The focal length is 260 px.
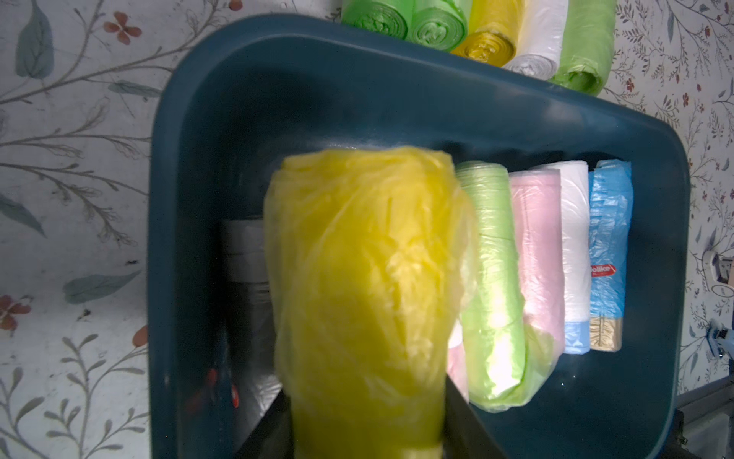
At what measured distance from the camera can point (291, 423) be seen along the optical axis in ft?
0.230

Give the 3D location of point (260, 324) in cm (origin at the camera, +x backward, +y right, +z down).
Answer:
(-11.9, -4.9, 4.2)

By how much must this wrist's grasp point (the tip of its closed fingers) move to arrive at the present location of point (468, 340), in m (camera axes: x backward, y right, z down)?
(-0.065, 0.064, 0.015)

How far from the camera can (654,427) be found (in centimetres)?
20.9

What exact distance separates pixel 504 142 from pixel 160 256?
0.222 metres

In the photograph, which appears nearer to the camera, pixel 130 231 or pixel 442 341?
pixel 442 341

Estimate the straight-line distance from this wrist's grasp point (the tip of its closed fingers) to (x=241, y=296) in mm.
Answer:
66

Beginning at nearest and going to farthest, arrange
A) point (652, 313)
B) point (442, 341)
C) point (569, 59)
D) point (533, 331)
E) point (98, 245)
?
point (442, 341), point (98, 245), point (533, 331), point (569, 59), point (652, 313)

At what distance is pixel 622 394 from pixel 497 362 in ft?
0.595

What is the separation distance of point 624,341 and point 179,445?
33.5cm

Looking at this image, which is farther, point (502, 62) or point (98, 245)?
point (502, 62)

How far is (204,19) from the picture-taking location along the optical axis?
14.2 centimetres

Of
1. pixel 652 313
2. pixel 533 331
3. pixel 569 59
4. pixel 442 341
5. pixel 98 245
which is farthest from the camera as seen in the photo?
pixel 652 313

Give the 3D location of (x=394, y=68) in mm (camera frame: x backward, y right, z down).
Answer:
(-115, 13, -67)

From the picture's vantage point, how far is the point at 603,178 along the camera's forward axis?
0.209 m

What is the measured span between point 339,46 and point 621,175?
242 mm

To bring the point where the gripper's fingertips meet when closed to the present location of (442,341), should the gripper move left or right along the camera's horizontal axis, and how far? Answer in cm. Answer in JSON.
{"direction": "right", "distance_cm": 1.9}

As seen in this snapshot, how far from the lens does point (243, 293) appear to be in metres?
0.118

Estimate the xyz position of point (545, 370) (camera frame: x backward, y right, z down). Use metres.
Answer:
(-0.162, 0.113, 0.084)

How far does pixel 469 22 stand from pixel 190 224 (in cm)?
19.3

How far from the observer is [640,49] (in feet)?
0.964

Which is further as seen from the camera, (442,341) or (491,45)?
(491,45)

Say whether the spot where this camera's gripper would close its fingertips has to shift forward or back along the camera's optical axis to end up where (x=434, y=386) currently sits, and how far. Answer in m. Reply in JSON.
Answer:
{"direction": "back", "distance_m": 0.029}

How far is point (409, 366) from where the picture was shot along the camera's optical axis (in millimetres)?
61

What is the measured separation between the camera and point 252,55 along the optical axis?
92mm

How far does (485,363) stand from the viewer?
157 millimetres

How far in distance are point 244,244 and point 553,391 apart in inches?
12.00
